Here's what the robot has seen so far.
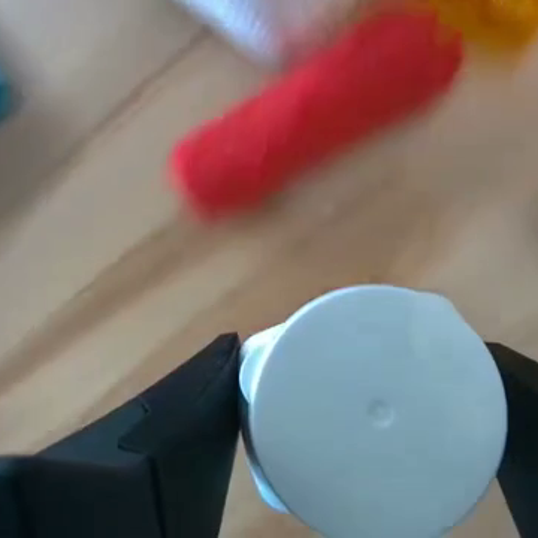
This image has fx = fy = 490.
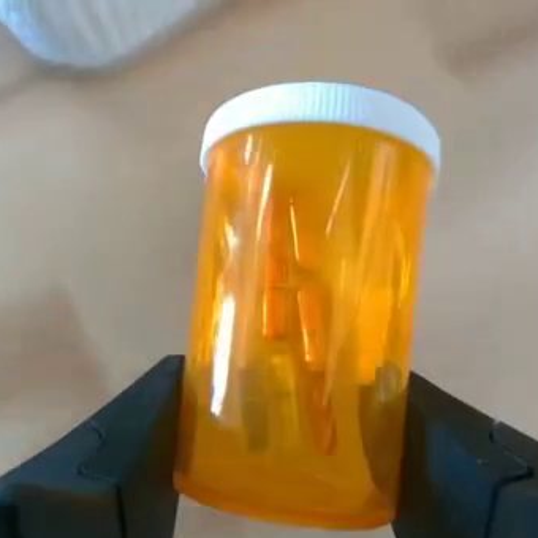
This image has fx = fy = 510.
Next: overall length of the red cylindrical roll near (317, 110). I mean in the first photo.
11.9 cm
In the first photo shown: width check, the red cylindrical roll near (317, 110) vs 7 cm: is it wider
No
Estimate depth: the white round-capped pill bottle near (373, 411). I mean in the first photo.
7.9 cm
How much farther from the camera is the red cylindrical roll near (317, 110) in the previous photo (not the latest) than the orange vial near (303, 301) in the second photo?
9.8 cm
